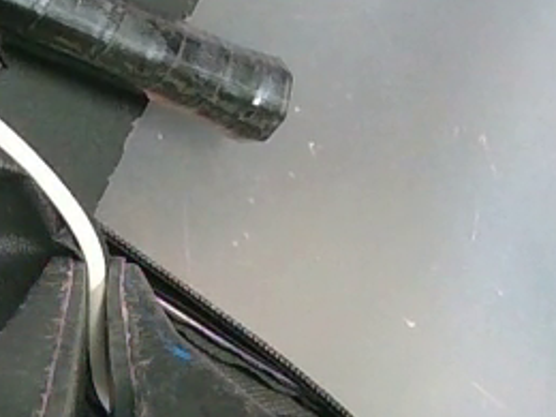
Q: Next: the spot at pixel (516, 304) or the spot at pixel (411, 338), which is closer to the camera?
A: spot at pixel (411, 338)
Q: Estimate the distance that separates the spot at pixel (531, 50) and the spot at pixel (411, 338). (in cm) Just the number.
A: 18.0
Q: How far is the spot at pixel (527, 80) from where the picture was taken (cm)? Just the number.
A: 45.6
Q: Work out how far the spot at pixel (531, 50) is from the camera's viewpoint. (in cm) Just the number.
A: 46.2
